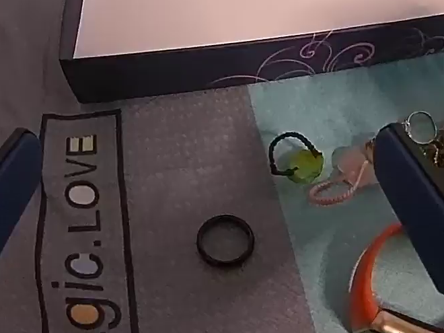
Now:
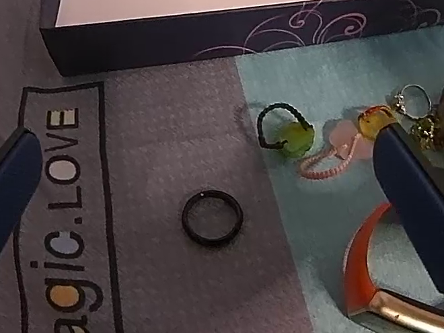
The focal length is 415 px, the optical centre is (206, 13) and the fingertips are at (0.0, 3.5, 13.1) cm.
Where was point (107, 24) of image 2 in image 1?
[124, 56]
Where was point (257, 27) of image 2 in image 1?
[269, 57]
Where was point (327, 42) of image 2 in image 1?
[337, 70]
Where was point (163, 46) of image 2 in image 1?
[177, 75]
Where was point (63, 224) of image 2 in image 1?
[83, 246]
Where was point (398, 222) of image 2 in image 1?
[403, 238]
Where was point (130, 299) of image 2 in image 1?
[148, 318]
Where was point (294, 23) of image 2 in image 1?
[305, 54]
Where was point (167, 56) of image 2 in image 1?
[182, 85]
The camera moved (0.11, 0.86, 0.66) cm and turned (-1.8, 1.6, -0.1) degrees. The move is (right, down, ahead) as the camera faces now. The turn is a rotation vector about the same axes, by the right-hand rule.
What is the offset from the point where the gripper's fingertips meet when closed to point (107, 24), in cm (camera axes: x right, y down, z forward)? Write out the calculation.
Match in image 1: (124, 56)
Lens distortion: small
Corrected for the turn = (124, 56) rotated by (1.8, -1.6, 0.1) degrees = (112, 43)
Shift in y = 43 − 24 = 19 px
Pixels from centre = 43 − 13 = 30 px
Depth = (focal length × move down − pixels from centre × move ahead) / shift = (415 × 0.86 − 30 × 0.66) / 19 = (356.9 − 19.8) / 19 = 337.1 / 19 = 17.7 cm
Right of the camera = (x − centre x) × depth / focal length = (107 − 206) × 17.7 / 415 = -4.2 cm
Down from the camera = (y − centre y) × depth / focal length = (24 − 13) × 17.7 / 415 = 0.5 cm
Offset = (right, down, depth) − fingertips = (-4.2, 0.5, 17.7) − (0.0, 3.5, 13.1) = (-4.2, -3.0, 4.6) cm
Is that point where the fingertips would close? no
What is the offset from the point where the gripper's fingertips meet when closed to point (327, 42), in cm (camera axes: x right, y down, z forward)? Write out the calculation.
Match in image 1: (337, 70)
Lens distortion: too large to triangulate
Depth ≈ 20.1 cm
Right of the camera ≈ 6.1 cm
Down from the camera ≈ 1.4 cm
Offset = (right, down, depth) − fingertips = (6.1, 1.4, 20.1) − (0.0, 3.5, 13.1) = (6.1, -2.1, 7.0) cm
Is that point where the fingertips would close? no
